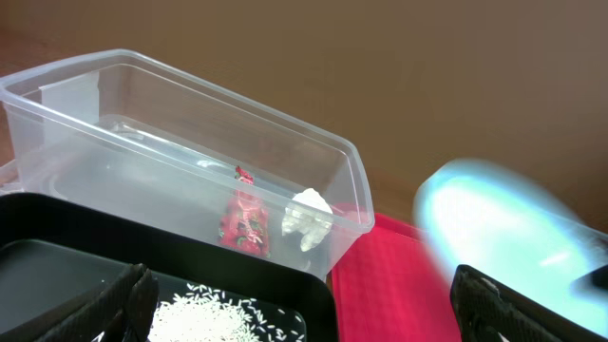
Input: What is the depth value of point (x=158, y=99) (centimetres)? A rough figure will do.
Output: 39
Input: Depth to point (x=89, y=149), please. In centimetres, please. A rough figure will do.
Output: 24
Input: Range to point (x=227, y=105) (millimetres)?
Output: 394
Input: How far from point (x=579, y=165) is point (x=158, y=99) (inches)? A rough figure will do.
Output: 32
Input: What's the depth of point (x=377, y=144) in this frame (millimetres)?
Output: 629
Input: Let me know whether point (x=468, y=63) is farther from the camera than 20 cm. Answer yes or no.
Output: Yes
